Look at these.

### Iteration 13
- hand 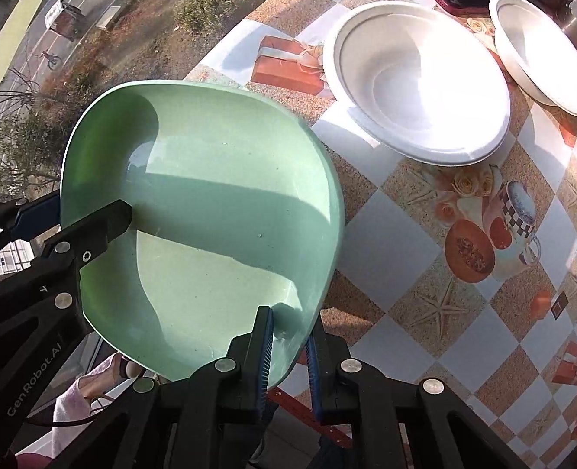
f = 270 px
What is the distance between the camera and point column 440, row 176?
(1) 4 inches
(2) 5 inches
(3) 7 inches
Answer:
(3) 7 inches

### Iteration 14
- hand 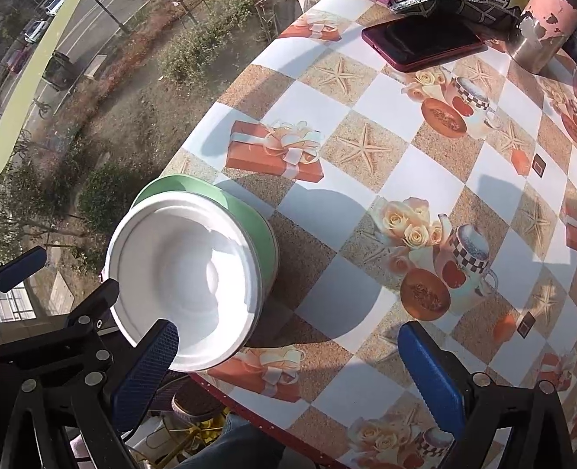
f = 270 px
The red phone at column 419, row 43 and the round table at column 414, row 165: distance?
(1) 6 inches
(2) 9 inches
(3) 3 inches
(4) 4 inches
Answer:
(1) 6 inches
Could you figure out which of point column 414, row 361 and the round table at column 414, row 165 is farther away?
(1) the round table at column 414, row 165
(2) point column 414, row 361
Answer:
(1) the round table at column 414, row 165
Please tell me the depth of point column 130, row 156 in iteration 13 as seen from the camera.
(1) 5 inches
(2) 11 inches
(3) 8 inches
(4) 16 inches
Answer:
(1) 5 inches
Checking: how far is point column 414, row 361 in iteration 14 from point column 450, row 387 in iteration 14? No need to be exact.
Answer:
1 inch
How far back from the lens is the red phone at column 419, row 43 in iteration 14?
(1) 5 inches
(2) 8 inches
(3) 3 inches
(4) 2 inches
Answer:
(2) 8 inches
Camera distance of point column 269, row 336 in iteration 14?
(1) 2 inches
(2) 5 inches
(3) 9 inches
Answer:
(3) 9 inches
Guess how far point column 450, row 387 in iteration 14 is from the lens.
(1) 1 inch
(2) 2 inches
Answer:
(2) 2 inches
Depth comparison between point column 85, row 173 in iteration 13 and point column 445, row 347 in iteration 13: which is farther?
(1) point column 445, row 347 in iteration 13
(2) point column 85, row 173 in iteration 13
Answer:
(1) point column 445, row 347 in iteration 13
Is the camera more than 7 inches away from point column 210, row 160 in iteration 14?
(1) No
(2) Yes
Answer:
(2) Yes
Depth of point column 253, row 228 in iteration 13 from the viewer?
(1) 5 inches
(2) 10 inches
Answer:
(1) 5 inches
